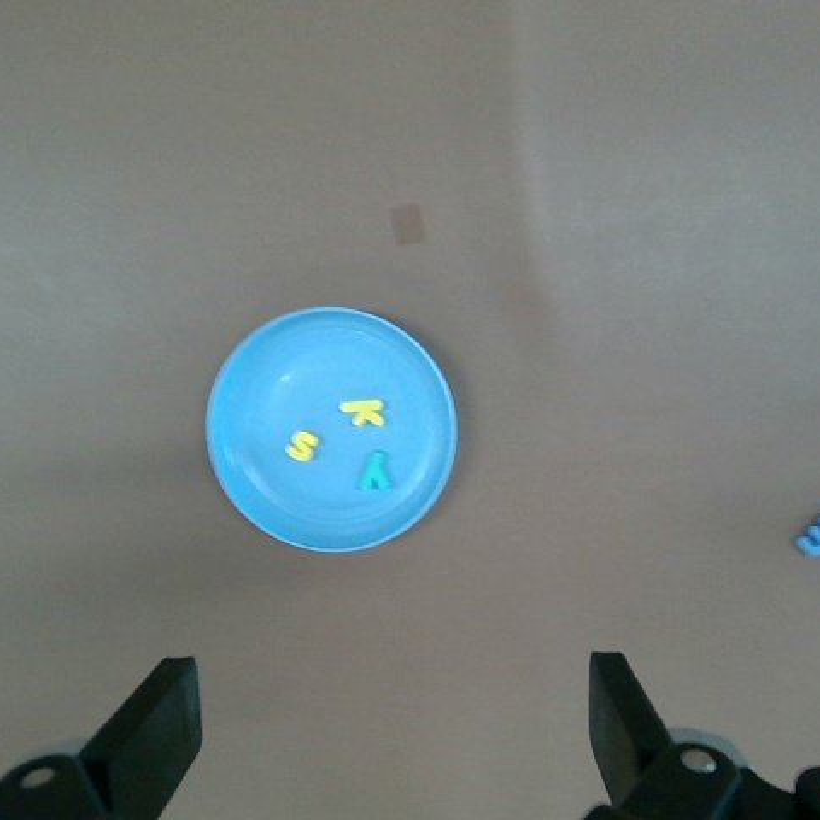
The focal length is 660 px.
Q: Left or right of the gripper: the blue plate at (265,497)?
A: left
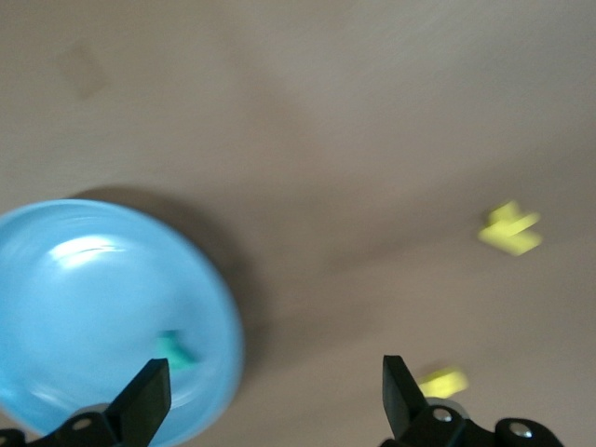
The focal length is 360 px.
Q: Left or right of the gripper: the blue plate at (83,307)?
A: left
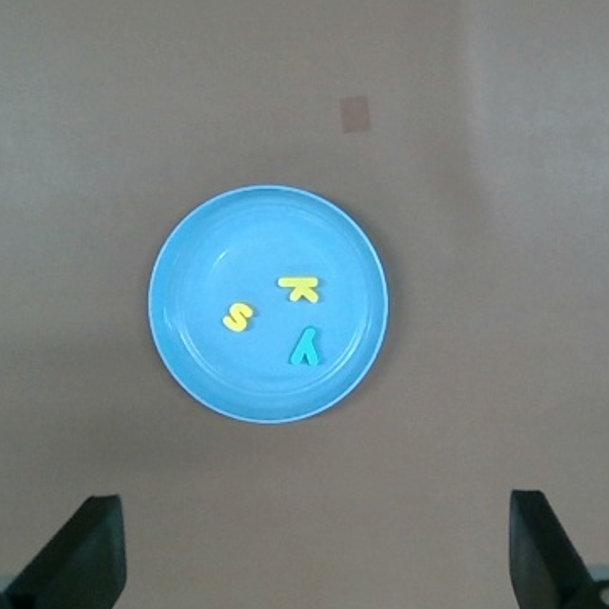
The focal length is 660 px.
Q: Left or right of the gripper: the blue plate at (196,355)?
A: left
